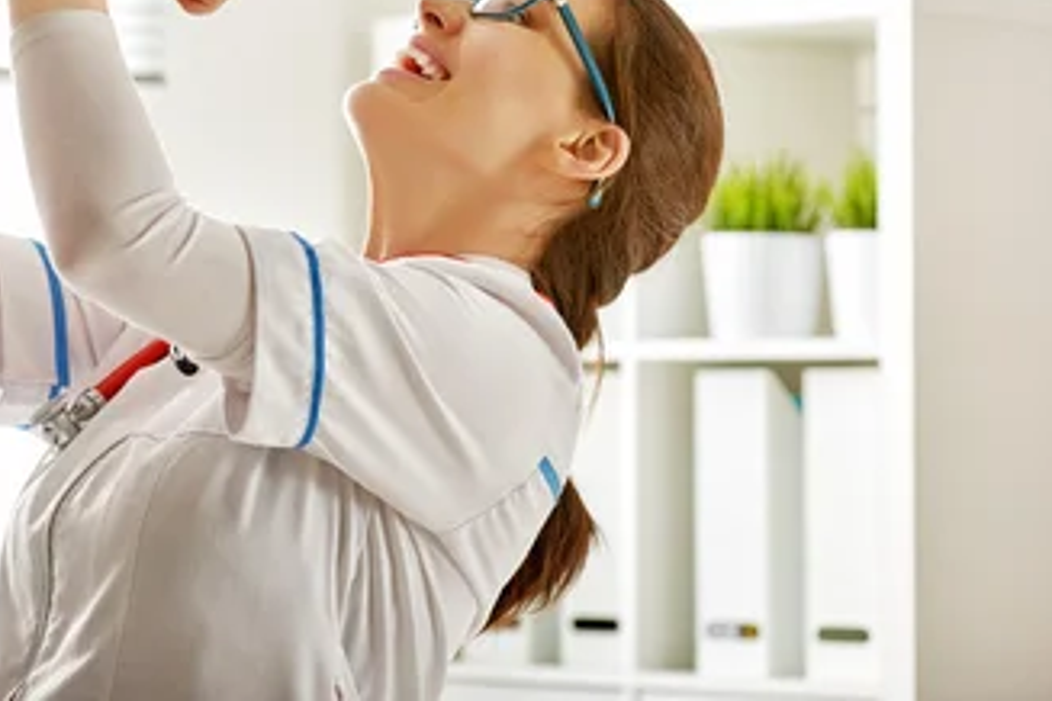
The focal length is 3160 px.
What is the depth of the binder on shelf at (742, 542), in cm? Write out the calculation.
Endpoints: (747, 368), (748, 678)
True span ≈ 36.0 cm
Apparent span = √((748 - 747)² + (678 - 368)²) = 310 px
Distance from the camera = focal length · true span / apparent span = 3160 · 36.0 / 310 = 367.0 cm
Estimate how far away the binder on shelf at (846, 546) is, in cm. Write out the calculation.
Endpoints: (840, 368), (840, 682)
True span ≈ 35.6 cm
Apparent span = 682 - 368 = 314 px
Distance from the camera = focal length · true span / apparent span = 3160 · 35.6 / 314 = 358.3 cm
